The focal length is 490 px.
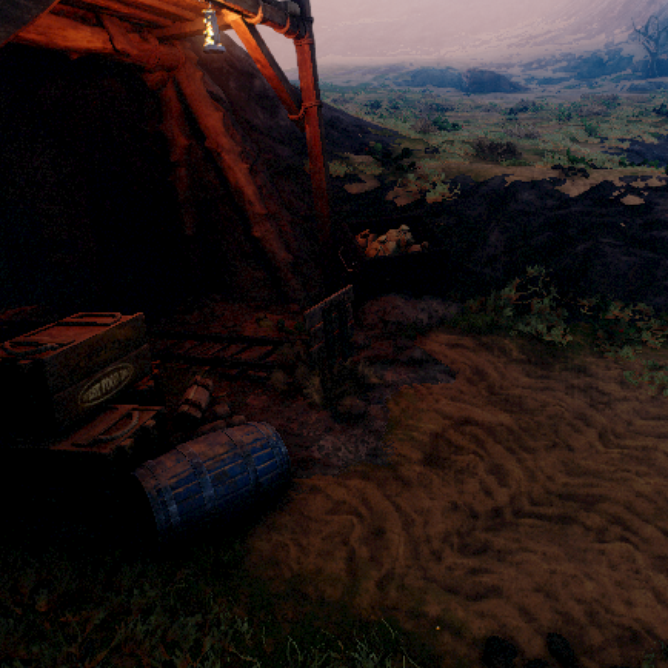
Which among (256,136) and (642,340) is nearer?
(642,340)

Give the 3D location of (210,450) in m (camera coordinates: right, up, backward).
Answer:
(-0.88, -0.81, -3.81)

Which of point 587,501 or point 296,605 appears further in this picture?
point 587,501

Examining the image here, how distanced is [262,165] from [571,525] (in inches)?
292

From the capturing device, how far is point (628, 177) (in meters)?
9.10

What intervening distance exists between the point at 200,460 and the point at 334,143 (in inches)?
382

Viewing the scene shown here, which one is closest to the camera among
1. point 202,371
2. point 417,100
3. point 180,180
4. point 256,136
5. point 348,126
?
point 202,371

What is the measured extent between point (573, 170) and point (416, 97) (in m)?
31.9

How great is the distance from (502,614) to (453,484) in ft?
4.16

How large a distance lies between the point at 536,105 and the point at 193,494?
3440 centimetres

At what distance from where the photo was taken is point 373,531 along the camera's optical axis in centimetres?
387

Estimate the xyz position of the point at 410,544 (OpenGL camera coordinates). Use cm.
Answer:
(57, -149, -375)

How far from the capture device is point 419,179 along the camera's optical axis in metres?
9.88

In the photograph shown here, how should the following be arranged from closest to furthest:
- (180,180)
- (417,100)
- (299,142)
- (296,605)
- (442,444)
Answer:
(296,605) < (442,444) < (180,180) < (299,142) < (417,100)

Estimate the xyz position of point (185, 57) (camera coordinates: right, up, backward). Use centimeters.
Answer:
(-238, 447, -767)

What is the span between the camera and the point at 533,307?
25.3ft

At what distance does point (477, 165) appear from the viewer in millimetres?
10934

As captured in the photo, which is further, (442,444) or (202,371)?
(202,371)

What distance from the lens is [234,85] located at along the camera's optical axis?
9.74 meters

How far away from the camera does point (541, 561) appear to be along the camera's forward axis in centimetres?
353

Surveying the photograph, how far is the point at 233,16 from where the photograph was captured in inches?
226

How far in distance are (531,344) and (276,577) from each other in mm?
4844

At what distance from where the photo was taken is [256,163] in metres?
8.58
